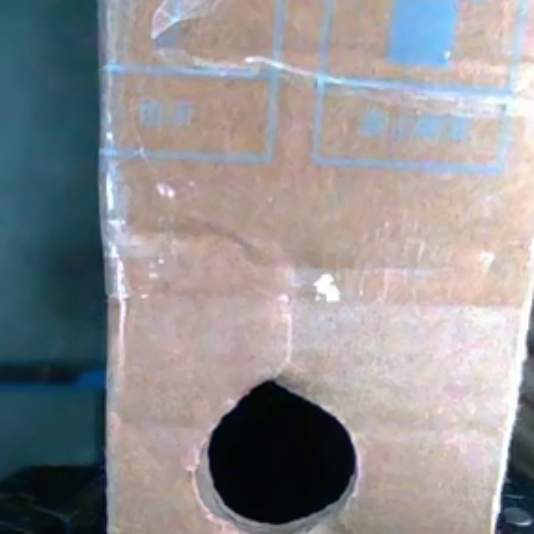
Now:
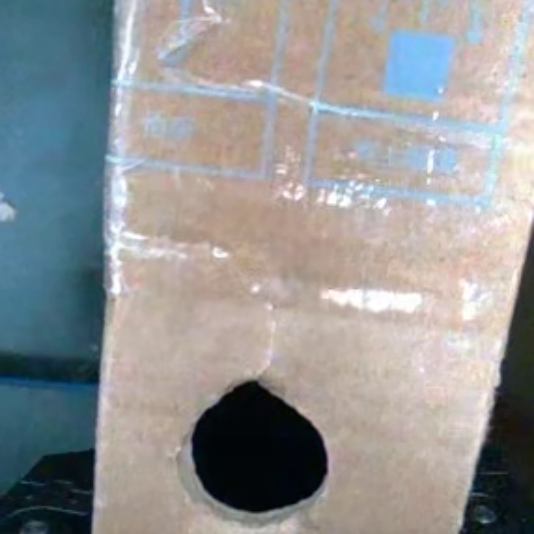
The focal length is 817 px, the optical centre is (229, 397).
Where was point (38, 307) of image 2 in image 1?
[2, 319]
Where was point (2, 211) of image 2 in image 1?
out of view
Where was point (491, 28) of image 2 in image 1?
moved
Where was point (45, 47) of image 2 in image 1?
out of view
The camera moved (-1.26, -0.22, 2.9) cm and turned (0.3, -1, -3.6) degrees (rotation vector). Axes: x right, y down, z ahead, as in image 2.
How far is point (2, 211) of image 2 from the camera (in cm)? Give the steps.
In image 1: out of view, so can't triangulate
Depth ≈ 26.7 cm
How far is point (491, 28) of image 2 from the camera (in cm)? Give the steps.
In image 1: it moved, so can't triangulate
Depth ≈ 8.8 cm
